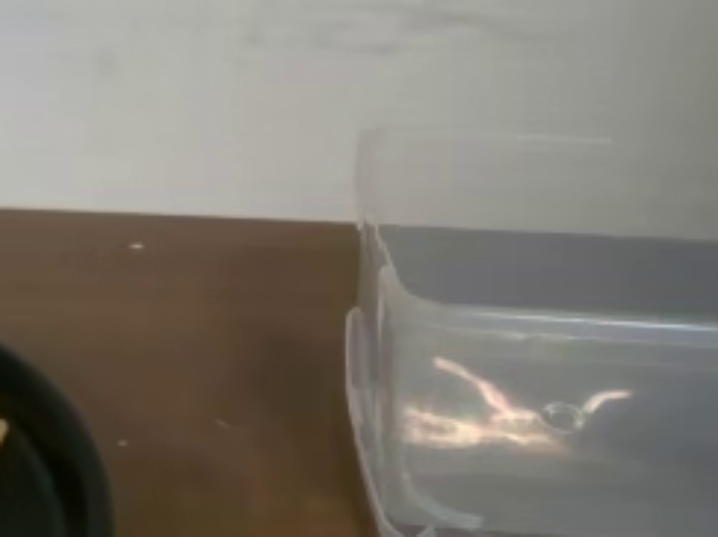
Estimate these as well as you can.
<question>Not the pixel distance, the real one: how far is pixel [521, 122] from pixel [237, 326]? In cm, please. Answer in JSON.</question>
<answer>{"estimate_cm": 23.2}</answer>
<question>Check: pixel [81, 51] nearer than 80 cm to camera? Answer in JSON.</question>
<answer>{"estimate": true}</answer>
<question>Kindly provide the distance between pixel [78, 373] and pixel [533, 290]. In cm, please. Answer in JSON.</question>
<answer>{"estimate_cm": 23.4}</answer>
